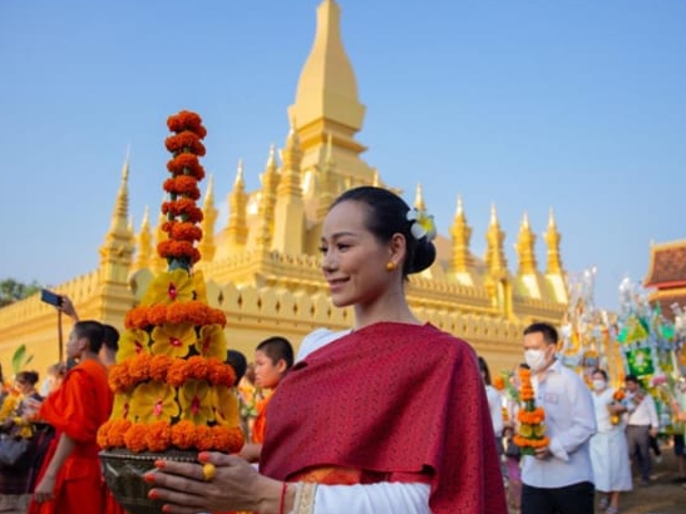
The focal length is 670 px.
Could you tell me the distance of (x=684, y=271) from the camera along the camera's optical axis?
104ft

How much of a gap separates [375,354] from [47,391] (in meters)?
8.80

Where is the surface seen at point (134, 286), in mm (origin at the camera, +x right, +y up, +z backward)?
(-3436, -486, -10959)

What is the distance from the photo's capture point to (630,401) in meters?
10.2

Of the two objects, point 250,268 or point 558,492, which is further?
point 250,268

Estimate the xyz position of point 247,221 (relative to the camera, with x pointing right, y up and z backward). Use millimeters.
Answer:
(-3188, 1194, -22267)

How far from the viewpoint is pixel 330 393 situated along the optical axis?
1.65m

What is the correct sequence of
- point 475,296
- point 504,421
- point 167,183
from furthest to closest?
point 475,296 → point 504,421 → point 167,183

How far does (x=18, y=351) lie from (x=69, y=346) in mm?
9585

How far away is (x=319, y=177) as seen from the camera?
20.8 m

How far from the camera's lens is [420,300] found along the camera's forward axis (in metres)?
17.7

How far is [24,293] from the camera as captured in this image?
4323cm

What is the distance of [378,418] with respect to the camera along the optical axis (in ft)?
5.16

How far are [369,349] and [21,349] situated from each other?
12.6 m

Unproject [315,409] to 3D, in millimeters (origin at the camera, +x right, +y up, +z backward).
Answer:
(-69, -380, -1658)

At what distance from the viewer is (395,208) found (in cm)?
187

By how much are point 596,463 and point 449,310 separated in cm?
1010

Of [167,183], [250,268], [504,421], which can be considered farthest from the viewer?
[250,268]

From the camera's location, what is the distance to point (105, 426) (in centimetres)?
157

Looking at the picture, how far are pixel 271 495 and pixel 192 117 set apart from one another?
3.39 ft

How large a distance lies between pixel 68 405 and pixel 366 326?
8.71 ft

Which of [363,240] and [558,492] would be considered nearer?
[363,240]

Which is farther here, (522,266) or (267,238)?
(522,266)
